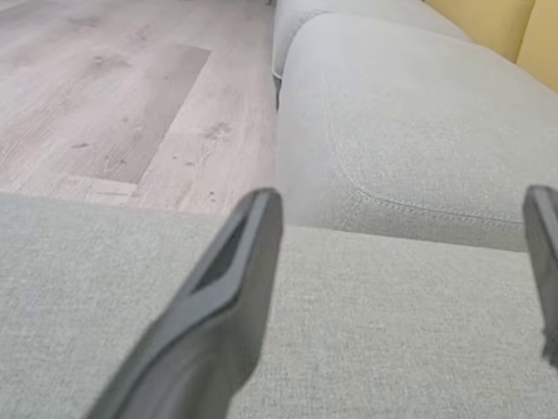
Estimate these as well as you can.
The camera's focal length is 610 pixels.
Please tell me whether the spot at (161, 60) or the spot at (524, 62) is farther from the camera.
the spot at (161, 60)

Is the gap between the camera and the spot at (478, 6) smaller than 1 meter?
nope

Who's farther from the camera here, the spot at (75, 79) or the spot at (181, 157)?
the spot at (75, 79)

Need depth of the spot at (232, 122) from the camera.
about 1.70 meters

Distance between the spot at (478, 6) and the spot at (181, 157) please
about 1.14 meters

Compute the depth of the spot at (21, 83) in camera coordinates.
about 1.68 meters

